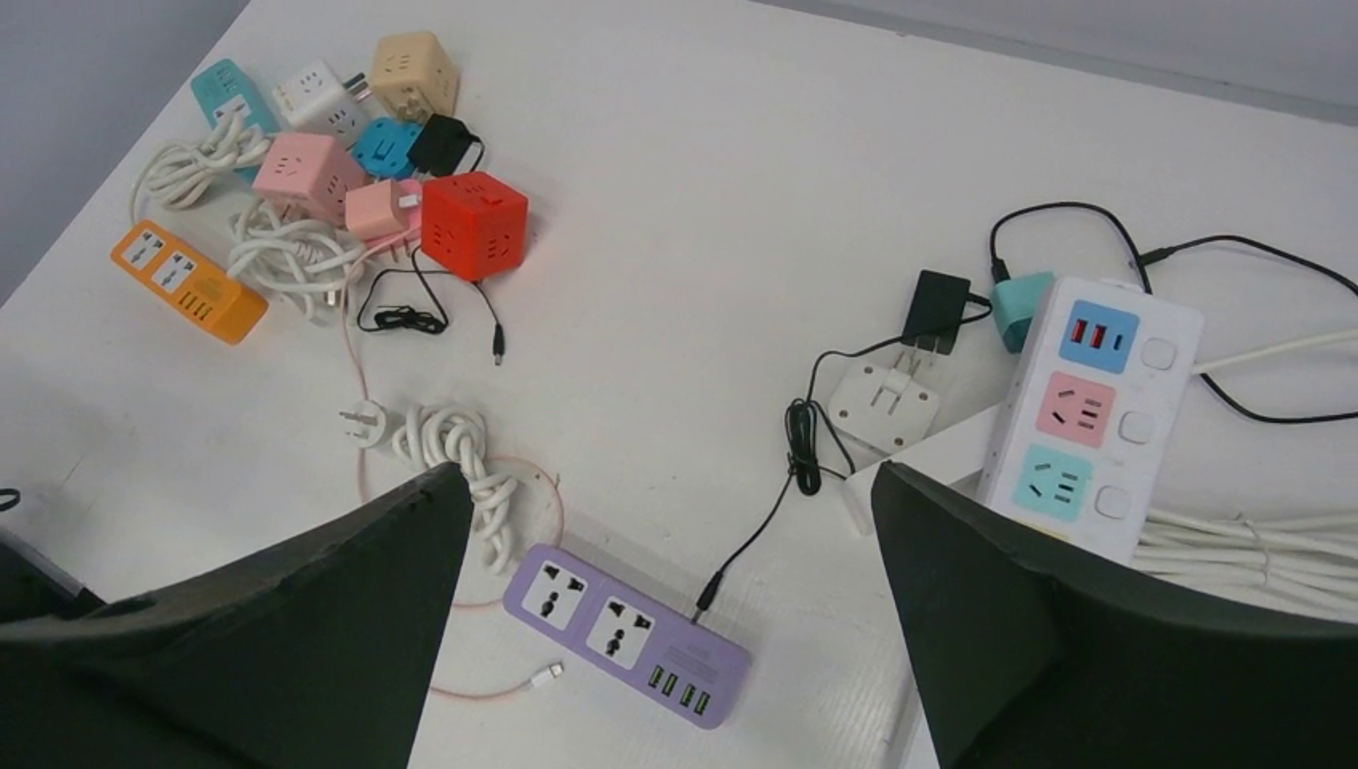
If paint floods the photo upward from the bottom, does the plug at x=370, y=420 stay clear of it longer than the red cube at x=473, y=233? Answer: no
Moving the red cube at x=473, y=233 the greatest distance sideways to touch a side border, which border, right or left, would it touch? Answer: right
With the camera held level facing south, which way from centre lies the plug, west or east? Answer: east
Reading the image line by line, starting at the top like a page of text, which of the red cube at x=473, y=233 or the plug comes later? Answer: the plug
